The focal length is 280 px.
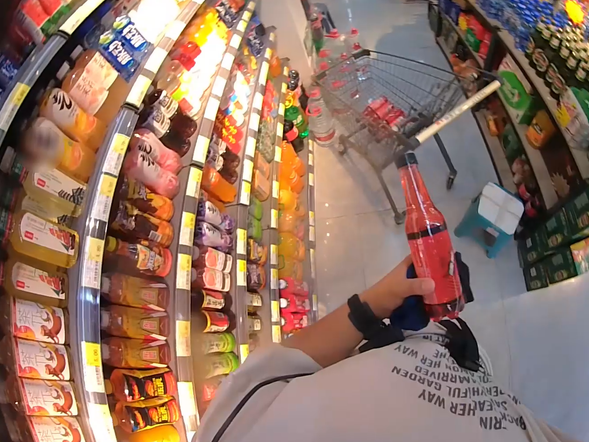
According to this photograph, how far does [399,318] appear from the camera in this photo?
36.7 centimetres

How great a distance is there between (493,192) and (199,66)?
4.607 feet

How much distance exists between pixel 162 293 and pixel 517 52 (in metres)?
1.661

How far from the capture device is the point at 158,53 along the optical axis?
53.6 centimetres

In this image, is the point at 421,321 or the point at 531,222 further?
the point at 531,222

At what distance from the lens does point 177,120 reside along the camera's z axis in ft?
2.355

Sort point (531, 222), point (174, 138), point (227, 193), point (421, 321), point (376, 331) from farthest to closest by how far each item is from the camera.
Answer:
point (531, 222) → point (227, 193) → point (174, 138) → point (376, 331) → point (421, 321)

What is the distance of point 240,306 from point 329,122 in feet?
4.343

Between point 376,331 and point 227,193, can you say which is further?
point 227,193

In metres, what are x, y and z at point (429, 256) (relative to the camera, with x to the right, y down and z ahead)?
(0.167, 0.046, 0.311)

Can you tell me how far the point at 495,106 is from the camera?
134.9 centimetres

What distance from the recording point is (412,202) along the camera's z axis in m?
0.328

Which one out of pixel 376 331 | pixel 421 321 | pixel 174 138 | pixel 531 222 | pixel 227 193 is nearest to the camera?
pixel 421 321

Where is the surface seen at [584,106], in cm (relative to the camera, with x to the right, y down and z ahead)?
(95.8, -40.9, 46.8)

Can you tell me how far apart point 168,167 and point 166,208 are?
0.111 m

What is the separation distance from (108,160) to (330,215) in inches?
59.70

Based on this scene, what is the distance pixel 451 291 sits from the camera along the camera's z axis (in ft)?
1.000

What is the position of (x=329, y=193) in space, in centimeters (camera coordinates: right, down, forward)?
(22.9, -18.6, 181.9)

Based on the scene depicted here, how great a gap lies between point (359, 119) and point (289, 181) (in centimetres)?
51.4

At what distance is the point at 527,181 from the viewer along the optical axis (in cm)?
108.1

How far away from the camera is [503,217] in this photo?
3.485 ft

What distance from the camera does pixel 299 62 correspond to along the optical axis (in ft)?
5.327

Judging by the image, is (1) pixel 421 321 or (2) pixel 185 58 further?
(2) pixel 185 58
